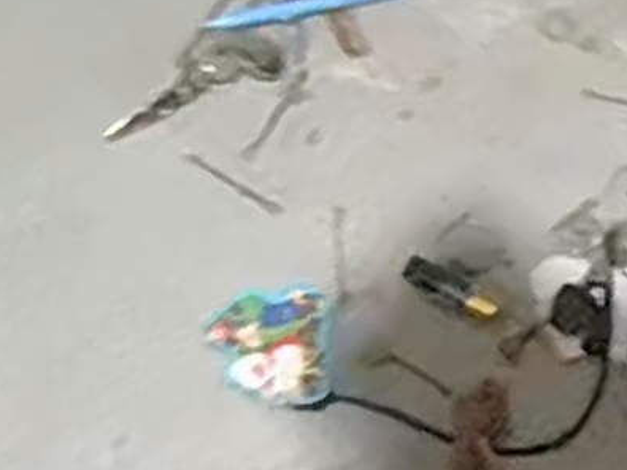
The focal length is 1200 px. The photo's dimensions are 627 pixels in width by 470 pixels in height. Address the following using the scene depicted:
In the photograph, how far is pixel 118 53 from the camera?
0.644 metres

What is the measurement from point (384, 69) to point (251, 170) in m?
0.093

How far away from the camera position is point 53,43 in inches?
25.50

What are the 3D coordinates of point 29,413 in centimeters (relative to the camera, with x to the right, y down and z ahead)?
(-12.8, 8.0, 56.1)

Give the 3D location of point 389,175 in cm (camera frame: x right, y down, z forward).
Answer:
(3.8, -3.0, 60.5)

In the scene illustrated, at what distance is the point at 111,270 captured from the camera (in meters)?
0.595

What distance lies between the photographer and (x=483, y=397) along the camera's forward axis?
0.550 meters

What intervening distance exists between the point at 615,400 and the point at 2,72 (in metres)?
0.359

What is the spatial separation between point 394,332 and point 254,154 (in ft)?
0.385

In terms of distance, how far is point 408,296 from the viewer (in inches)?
22.62

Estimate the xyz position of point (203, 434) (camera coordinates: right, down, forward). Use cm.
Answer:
(-4.9, 8.9, 54.9)

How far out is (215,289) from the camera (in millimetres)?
581

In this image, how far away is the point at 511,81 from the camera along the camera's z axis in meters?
0.631

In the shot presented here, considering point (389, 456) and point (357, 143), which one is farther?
point (357, 143)

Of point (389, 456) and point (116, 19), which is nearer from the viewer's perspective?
point (389, 456)

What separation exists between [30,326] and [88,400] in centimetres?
5.0

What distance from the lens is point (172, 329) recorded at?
57.6 centimetres

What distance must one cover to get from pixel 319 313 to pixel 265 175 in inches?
3.24

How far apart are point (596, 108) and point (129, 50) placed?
0.250 m

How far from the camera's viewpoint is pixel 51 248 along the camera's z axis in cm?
60.4
